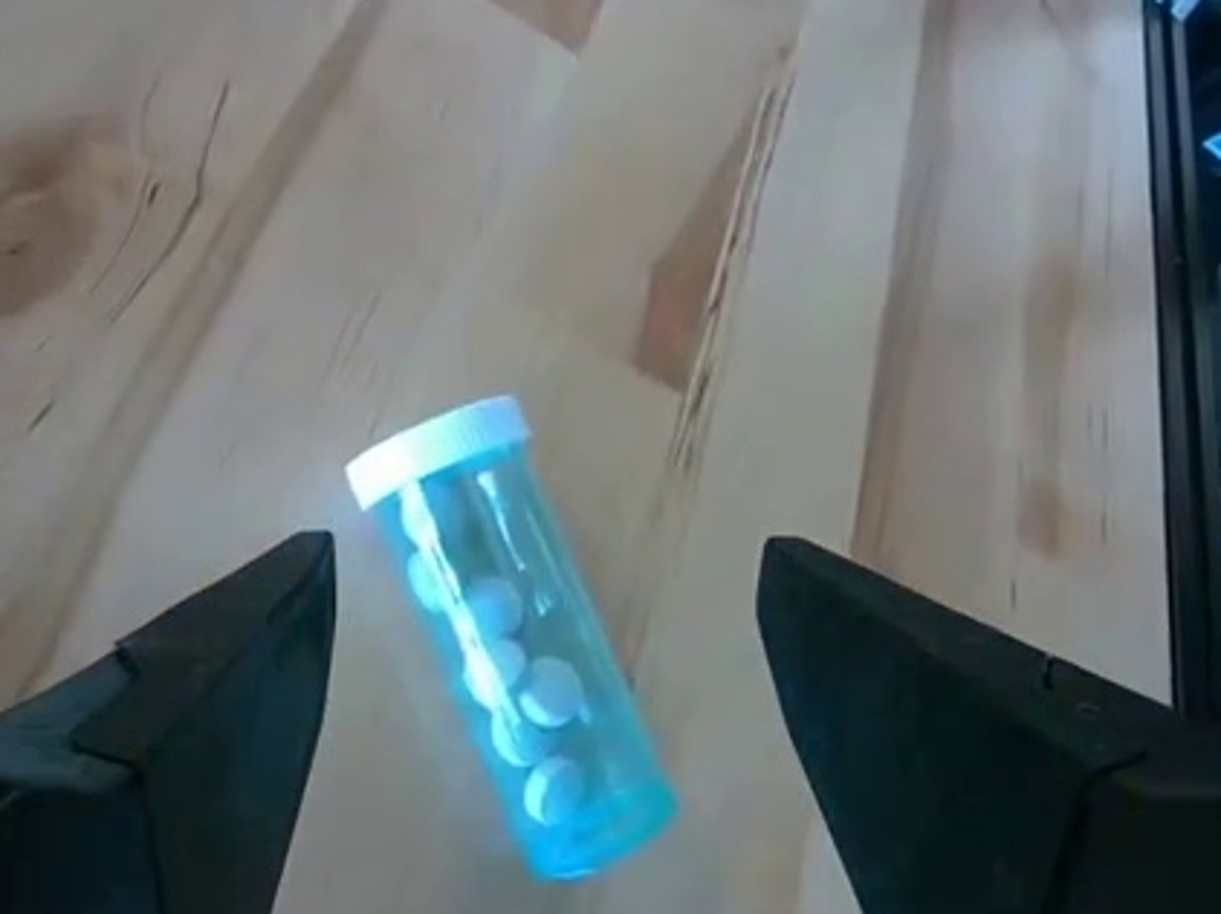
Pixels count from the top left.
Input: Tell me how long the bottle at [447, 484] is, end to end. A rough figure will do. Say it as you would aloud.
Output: six centimetres
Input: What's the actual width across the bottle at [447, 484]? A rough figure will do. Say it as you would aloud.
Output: two centimetres
